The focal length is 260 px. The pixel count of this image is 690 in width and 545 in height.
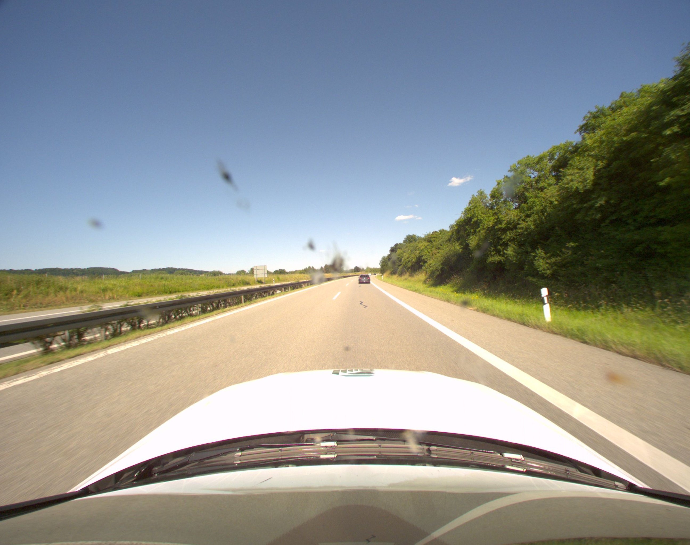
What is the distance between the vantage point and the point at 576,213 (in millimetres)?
10151

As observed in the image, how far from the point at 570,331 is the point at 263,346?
6997 mm

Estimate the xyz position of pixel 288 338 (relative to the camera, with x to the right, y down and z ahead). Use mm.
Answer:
(-1476, 1596, 6172)

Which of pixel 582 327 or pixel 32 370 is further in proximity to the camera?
pixel 582 327

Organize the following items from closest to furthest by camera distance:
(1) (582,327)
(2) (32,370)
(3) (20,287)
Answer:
(2) (32,370) < (1) (582,327) < (3) (20,287)

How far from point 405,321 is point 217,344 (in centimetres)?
538

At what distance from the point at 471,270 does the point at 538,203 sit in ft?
28.9

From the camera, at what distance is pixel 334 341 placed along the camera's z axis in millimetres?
5868

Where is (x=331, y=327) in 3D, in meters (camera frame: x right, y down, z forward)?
(-0.54, 1.60, 7.46)

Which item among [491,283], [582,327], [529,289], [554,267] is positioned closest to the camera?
[582,327]

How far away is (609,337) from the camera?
5084 millimetres

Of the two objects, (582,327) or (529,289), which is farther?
(529,289)

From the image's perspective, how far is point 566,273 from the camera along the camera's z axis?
1101cm

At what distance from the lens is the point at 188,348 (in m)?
5.35

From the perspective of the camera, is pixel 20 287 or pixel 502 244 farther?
pixel 20 287

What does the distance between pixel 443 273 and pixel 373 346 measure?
858 inches

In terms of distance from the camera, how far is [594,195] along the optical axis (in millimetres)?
9115

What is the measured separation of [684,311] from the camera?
6718 millimetres

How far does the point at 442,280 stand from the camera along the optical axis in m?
26.6

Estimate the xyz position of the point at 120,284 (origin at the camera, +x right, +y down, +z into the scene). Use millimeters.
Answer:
(-25061, 1499, 28237)

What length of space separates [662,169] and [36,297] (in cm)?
3396

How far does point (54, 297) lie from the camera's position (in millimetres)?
20063

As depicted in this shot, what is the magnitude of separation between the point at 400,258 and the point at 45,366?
201 ft
